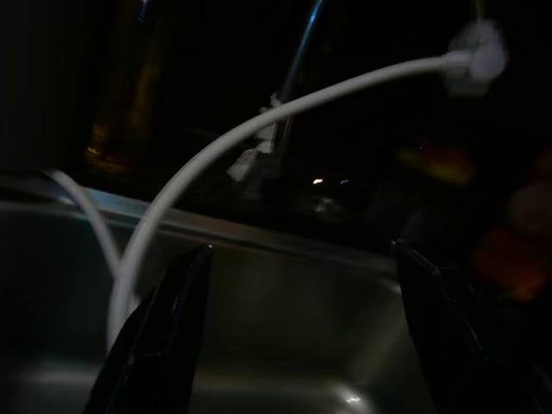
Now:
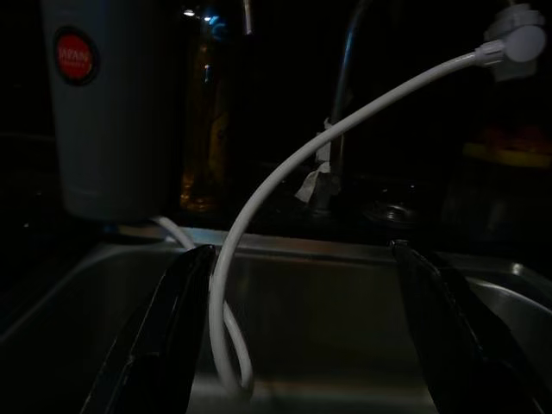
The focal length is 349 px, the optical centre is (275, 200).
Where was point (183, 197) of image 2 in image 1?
[91, 151]
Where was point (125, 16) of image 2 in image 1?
out of view
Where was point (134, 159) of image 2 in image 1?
[28, 89]
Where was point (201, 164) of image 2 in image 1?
[120, 115]
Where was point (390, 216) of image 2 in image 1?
[319, 209]
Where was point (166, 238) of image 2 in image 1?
[60, 198]
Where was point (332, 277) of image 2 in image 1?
[255, 267]
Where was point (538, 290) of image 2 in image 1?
hidden
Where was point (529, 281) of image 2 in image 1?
hidden
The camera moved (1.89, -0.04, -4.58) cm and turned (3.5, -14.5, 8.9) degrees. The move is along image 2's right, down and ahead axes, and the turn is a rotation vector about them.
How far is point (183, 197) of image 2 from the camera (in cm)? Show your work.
Match in image 1: (91, 151)
Lens distortion: small
Corrected for the turn = (91, 151) rotated by (-3.5, 14.5, -8.9) degrees = (190, 196)
Parallax in x = 190 − 183 = 7 px, too small to triangulate
Estimated depth ≈ 43.6 cm
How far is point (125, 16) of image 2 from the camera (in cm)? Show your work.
Match in image 1: out of view, so can't triangulate
Estimated depth ≈ 31.9 cm
